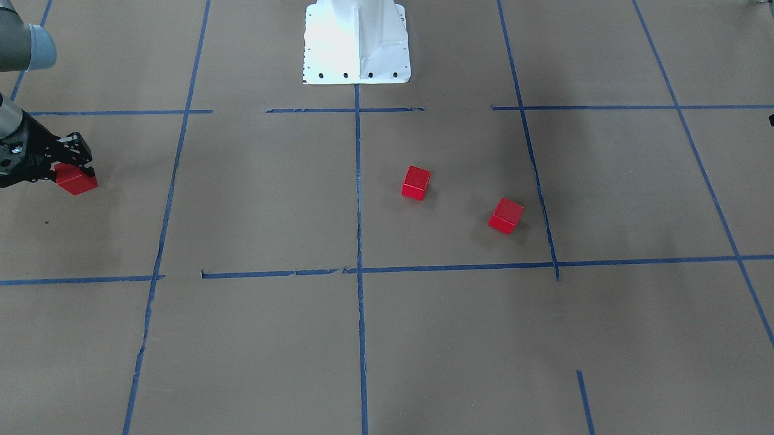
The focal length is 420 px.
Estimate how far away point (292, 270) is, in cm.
83.1
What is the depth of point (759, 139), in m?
1.02
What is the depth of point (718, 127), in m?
1.02
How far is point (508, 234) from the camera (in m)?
0.87
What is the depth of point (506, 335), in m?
0.80
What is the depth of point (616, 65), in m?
1.09
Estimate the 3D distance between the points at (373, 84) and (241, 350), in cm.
67.2
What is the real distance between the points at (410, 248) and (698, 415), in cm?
60.1
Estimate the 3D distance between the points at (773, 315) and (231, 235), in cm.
110.5
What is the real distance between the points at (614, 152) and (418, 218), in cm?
49.9
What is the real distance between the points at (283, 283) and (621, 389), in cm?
65.8
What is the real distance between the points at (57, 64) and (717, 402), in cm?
159.3
